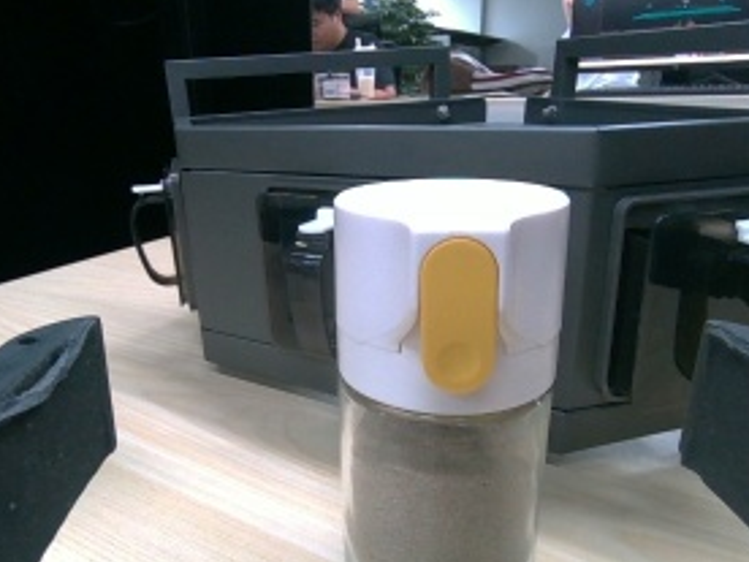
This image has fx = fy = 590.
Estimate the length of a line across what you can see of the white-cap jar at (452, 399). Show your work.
Real span ≈ 5.1 cm
Opposite edges: (343, 399), (546, 399)
Apparent span = 546 - 343 = 203 px
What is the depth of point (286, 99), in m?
1.575
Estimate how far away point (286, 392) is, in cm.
31.5
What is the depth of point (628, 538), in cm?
20.6
